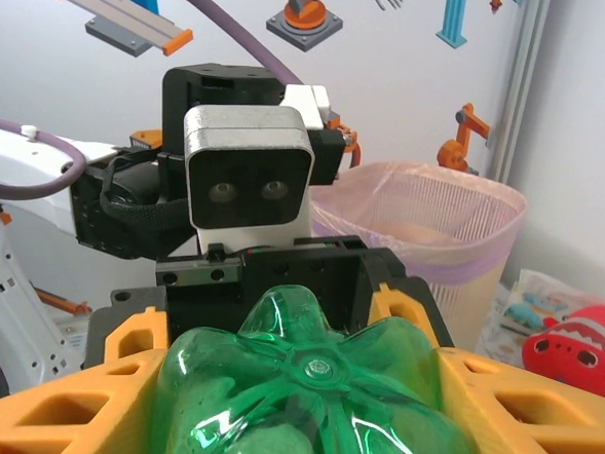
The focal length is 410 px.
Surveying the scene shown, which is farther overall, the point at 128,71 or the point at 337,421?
the point at 128,71

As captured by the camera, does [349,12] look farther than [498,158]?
No

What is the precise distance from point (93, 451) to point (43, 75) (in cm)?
68.6

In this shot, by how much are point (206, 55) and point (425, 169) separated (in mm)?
384

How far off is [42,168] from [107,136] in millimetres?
425

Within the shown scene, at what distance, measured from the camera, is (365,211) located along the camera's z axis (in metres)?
0.673

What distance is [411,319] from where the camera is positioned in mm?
158

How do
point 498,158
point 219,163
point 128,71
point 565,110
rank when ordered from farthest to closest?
point 498,158 > point 565,110 > point 128,71 > point 219,163

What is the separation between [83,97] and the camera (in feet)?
2.010

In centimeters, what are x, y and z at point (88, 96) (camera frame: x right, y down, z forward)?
(-32.9, -20.2, 61.3)

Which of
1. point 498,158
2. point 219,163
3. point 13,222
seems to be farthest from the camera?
point 498,158

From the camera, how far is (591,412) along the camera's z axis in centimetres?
6.5

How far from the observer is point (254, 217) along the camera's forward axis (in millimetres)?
154

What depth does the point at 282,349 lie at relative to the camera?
77mm

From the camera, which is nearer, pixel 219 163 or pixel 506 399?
pixel 506 399

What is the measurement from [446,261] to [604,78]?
504 mm

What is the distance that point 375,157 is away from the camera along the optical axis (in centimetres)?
77.3

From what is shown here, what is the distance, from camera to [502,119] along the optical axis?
0.783 metres

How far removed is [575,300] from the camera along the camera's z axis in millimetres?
673

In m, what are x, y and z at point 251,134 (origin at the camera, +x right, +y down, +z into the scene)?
(-0.016, -0.030, 0.129)

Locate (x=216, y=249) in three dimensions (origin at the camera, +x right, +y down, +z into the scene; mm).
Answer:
(-38, 10, 180)

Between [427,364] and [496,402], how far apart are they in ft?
0.057

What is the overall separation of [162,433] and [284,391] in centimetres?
2.7
